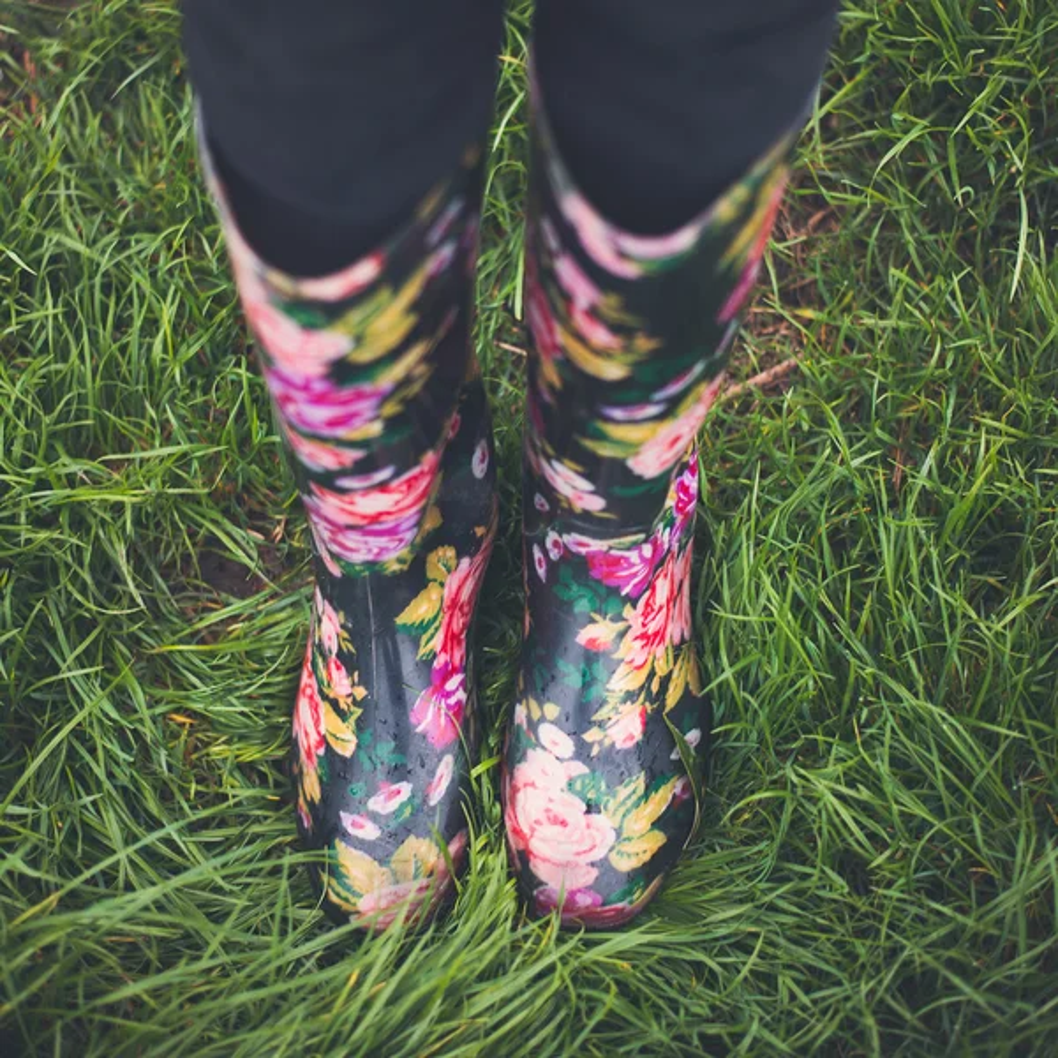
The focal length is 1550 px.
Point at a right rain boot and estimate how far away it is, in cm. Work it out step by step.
Position in the image: (616, 531)
Edges: (538, 108), (588, 926)
Size in pixels = √((588 - 538)² + (926 - 108)²) = 820 px
Physical size ≈ 36.0 cm
Depth = focal length × physical size / size in pixels = 1550 × 36.0 / 820 = 68.0 cm
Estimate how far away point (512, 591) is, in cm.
83.4
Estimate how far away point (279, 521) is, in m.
0.87
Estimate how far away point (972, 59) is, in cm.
91.1
